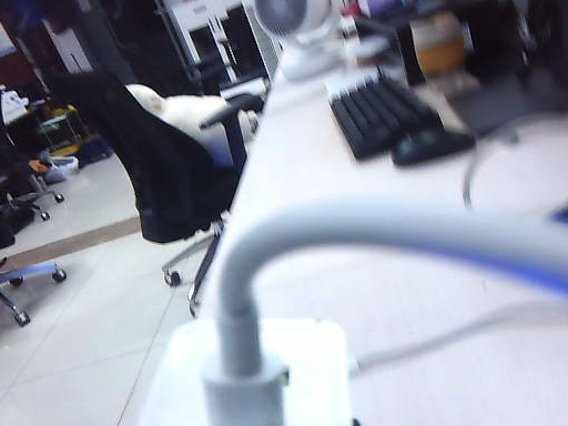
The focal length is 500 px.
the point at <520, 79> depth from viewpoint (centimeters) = 82.8
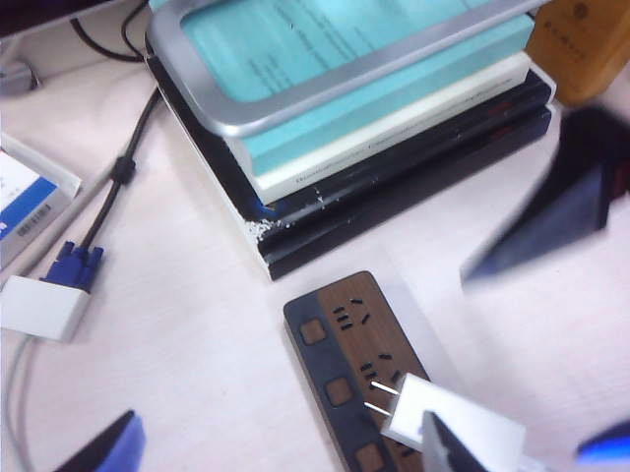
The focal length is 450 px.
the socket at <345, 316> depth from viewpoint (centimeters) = 30.8
